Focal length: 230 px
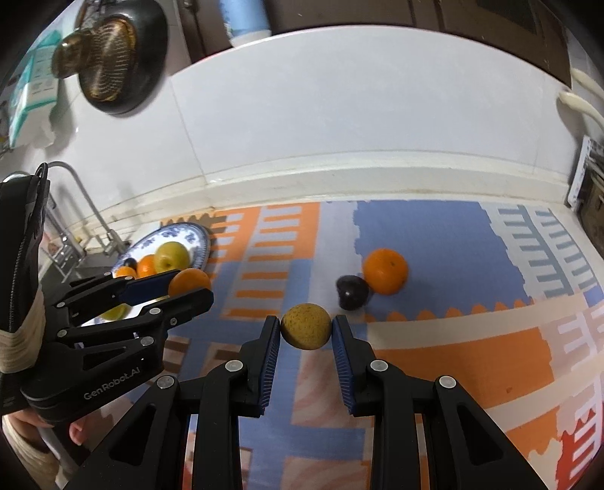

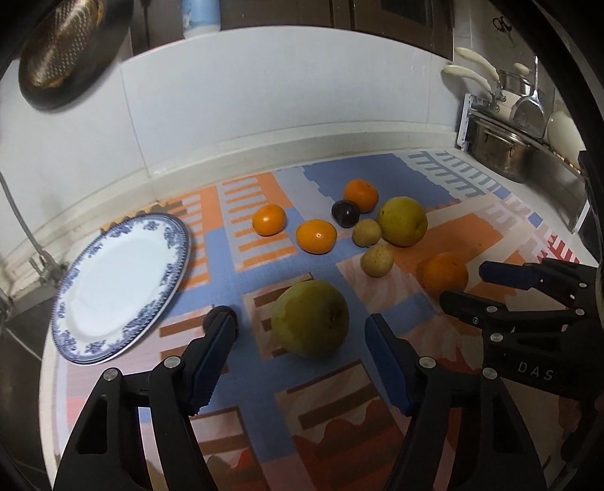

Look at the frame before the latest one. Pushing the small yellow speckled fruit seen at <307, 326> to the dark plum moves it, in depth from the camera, farther
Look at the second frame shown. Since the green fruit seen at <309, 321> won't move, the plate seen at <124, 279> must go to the right in the image to meet it.
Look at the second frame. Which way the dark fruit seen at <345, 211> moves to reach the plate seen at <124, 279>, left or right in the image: left.
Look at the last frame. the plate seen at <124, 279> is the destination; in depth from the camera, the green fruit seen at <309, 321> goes farther
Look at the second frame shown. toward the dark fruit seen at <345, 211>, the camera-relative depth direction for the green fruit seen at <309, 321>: farther
